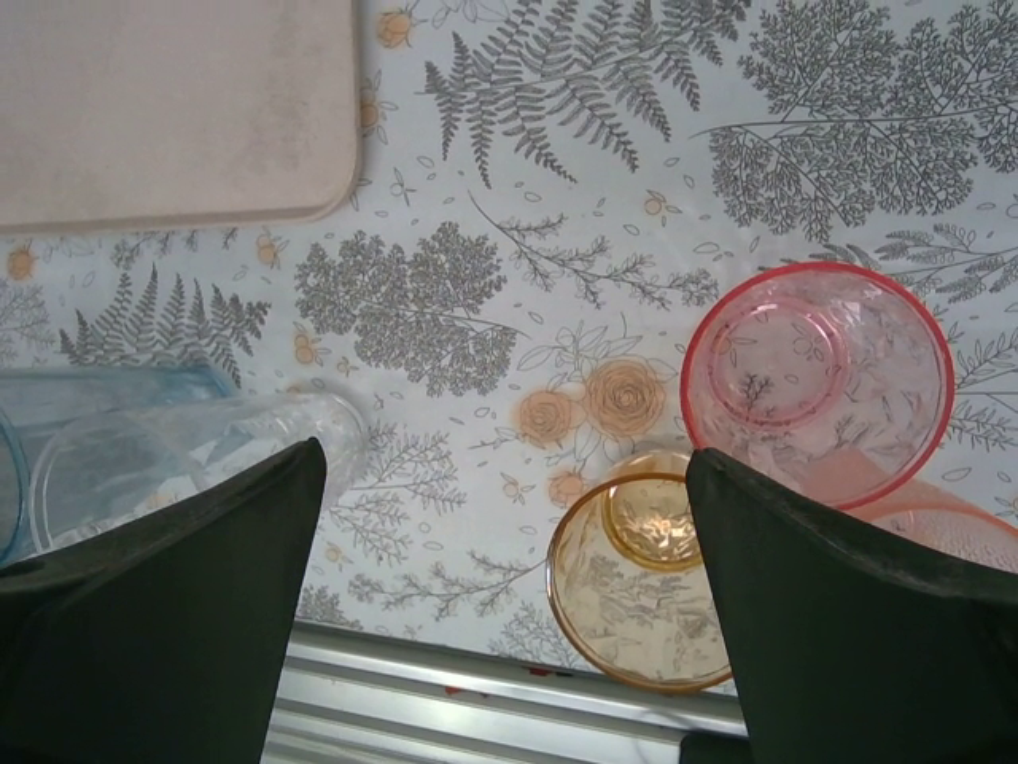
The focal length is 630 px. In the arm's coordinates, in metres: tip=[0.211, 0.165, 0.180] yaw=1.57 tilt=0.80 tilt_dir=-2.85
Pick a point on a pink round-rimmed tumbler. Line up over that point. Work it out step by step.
Pink round-rimmed tumbler: pixel (819, 382)
Where the gripper would land: (605, 381)
Error right in the image ≈ 0.098 m
Error up in the image ≈ 0.002 m
Image right, in the arm's axes = (cos(yaw), sin(yaw)) = (cos(1.57), sin(1.57)) = (0.001, 1.000)
Image up, in the arm's axes = (-sin(yaw), cos(yaw)) = (-1.000, 0.001)
Move = error right * image right + error up * image up = 0.098 * (0.001, 1.000) + 0.002 * (-1.000, 0.001) = (-0.002, 0.098) m
Target = tip + move = (0.211, 0.165) + (-0.002, 0.098) = (0.209, 0.263) m
Length of the move = sqrt((-0.002)^2 + 0.098^2) = 0.098 m
Lined up before the move (within 0.02 m)? 0.098 >= 0.02, so no
